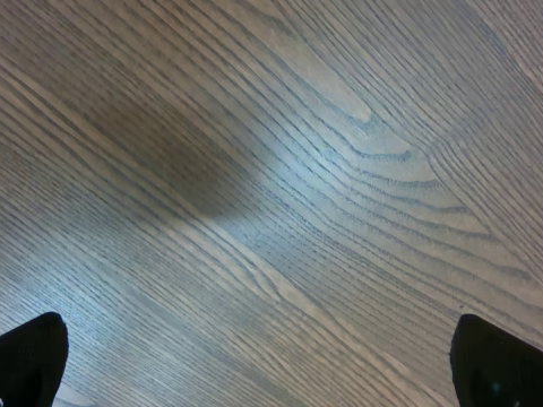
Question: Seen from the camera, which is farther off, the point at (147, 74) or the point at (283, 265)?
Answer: point at (283, 265)

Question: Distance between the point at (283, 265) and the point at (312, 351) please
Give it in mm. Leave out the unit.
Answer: 75

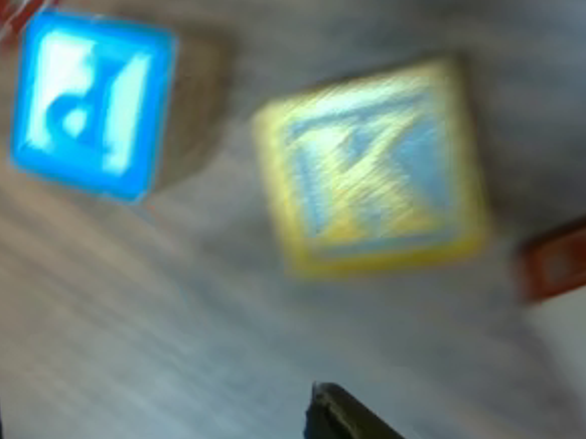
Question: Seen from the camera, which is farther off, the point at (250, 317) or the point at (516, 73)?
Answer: point at (250, 317)

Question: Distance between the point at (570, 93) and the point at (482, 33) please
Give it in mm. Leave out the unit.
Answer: 18

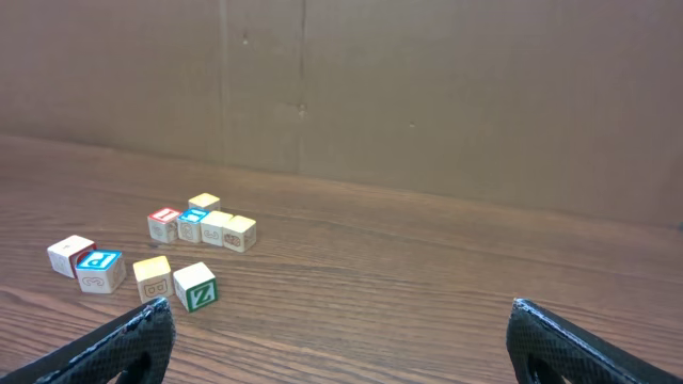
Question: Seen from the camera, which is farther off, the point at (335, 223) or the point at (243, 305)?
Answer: point at (335, 223)

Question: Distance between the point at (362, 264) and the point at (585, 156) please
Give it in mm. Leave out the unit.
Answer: 416

